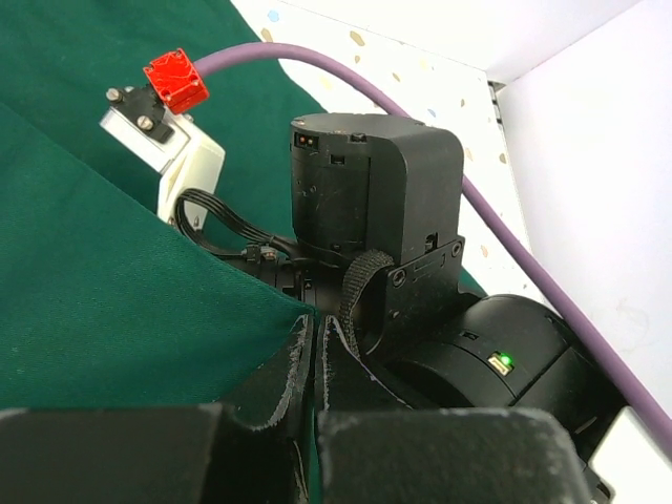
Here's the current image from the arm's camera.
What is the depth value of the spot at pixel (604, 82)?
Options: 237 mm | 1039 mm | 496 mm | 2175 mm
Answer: 496 mm
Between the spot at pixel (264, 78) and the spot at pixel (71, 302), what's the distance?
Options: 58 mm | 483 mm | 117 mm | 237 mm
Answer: 237 mm
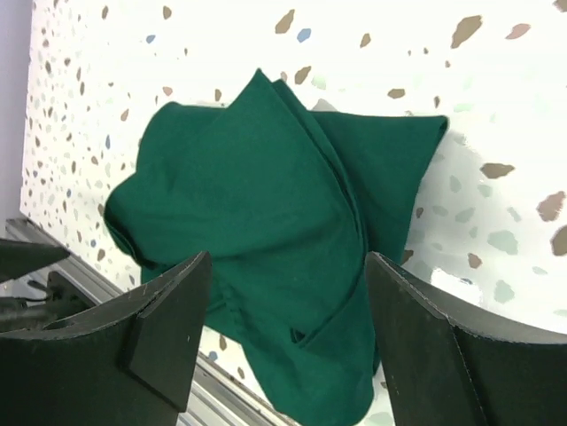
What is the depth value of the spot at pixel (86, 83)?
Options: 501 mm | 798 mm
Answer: 501 mm
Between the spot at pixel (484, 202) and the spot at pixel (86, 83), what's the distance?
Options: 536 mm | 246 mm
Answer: 536 mm
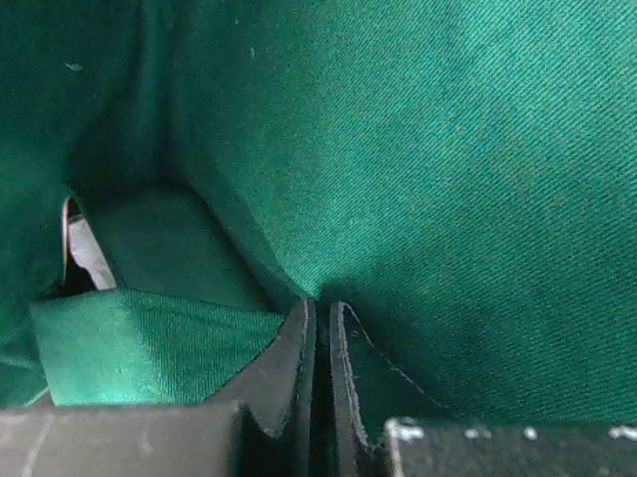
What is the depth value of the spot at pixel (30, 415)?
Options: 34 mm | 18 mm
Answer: 34 mm
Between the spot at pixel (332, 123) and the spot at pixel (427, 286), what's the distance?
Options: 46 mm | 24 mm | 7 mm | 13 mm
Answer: 46 mm
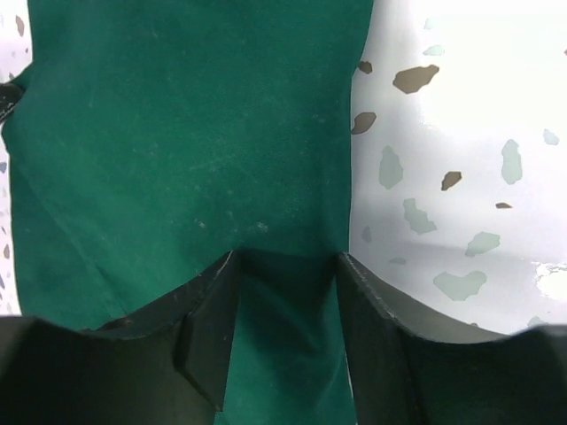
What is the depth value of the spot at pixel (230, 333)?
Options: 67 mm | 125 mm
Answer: 125 mm
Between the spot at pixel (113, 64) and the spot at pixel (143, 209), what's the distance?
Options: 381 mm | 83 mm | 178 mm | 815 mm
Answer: 83 mm
